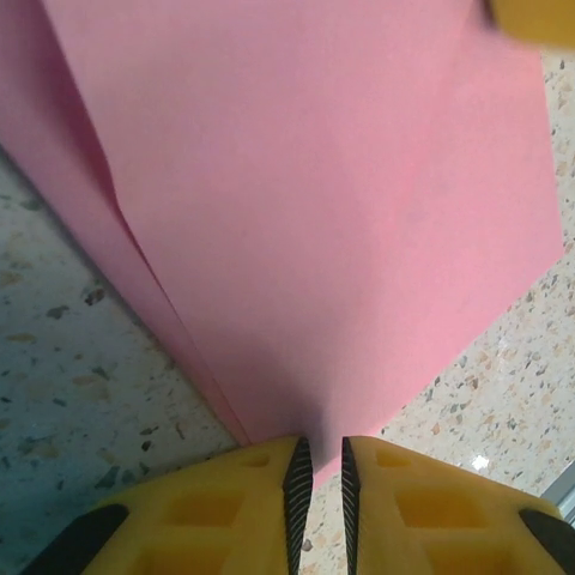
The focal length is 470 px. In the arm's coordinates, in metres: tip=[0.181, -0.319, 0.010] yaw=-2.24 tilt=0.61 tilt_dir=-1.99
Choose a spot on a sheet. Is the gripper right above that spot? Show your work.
Sheet: at (328, 203)
Going straight down, the gripper lands at: (317, 453)
Gap right in the picture ≈ 0.002 m
Gap up in the picture ≈ 0.050 m
Picture right, in the arm's axes = (cos(yaw), sin(yaw)) = (cos(-2.24), sin(-2.24)) = (-0.620, -0.784)
Picture up, in the arm's axes = (-sin(yaw), cos(yaw)) = (0.784, -0.620)
Move = gap right × picture right + gap up × picture up = 0.002 × (-0.620, -0.784) + 0.050 × (0.784, -0.620) = (0.038, -0.033) m
New position = tip + move = (0.181, -0.319) + (0.038, -0.033) = (0.219, -0.352) m
Distance to move = √(0.038² + (-0.033)²) = 0.050 m
Lined up (within 0.02 m)? 0.050 ≥ 0.02, so no
